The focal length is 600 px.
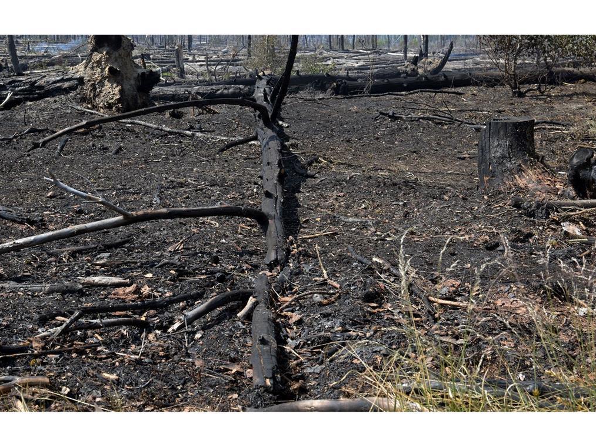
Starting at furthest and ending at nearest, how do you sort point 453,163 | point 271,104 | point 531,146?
point 271,104, point 453,163, point 531,146

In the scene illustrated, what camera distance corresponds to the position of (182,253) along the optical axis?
14.7 ft

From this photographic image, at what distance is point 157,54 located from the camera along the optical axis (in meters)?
33.7

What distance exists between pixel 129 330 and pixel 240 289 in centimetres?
76

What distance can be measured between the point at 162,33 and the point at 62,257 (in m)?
1.84

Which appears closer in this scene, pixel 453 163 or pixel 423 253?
pixel 423 253

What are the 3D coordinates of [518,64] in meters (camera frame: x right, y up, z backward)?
(5.14, 3.71, -14.10)

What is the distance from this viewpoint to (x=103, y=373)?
301 centimetres

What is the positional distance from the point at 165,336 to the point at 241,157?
4463 mm

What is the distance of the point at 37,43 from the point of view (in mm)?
34432

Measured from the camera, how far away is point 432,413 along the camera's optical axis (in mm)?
2385

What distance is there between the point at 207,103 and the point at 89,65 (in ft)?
17.2

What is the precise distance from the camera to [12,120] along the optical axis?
348 inches

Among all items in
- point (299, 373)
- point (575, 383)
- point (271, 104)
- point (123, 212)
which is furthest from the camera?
point (271, 104)

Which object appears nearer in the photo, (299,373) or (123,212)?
(299,373)

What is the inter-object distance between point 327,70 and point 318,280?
1582 cm

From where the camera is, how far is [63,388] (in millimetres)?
2850

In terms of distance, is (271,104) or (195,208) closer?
(195,208)

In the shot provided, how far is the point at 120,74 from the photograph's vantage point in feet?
29.6

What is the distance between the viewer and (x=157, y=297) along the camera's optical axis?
384 cm

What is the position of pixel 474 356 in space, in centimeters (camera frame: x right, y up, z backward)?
(93, -70, -317)

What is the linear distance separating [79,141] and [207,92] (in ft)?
16.3

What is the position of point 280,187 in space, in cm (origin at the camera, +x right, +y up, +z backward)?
(-16, 34, -571)
